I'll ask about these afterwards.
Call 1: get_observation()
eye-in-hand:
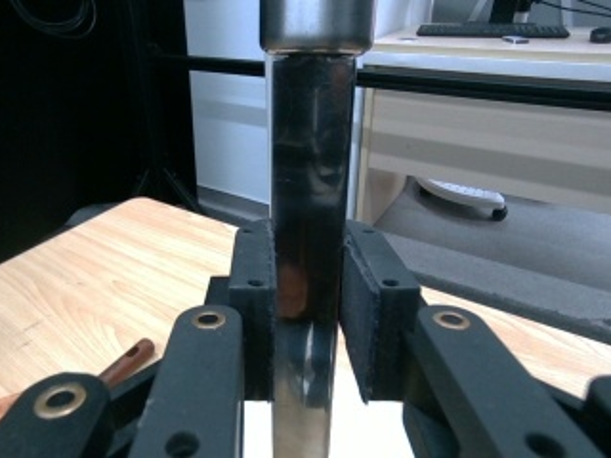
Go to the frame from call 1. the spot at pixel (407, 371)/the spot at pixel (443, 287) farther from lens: the spot at pixel (443, 287)
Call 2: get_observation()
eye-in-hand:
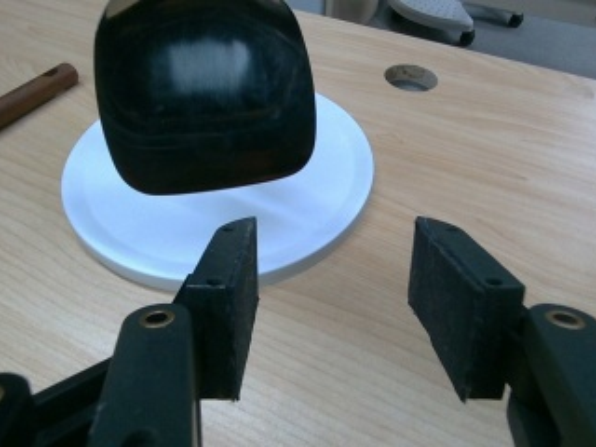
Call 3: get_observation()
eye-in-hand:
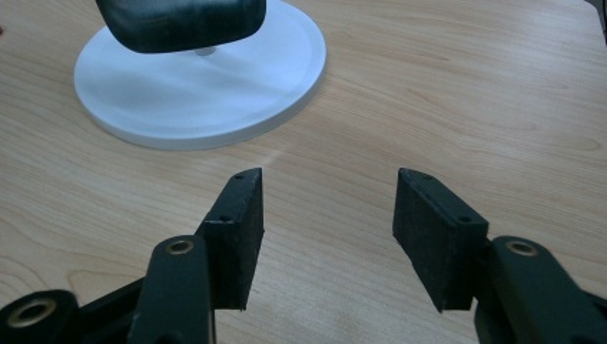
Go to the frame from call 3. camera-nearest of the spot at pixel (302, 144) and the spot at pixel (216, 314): the spot at pixel (216, 314)
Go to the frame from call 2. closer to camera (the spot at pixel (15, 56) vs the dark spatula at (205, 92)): the dark spatula at (205, 92)
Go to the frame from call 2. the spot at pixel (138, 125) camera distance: 14.7 centimetres
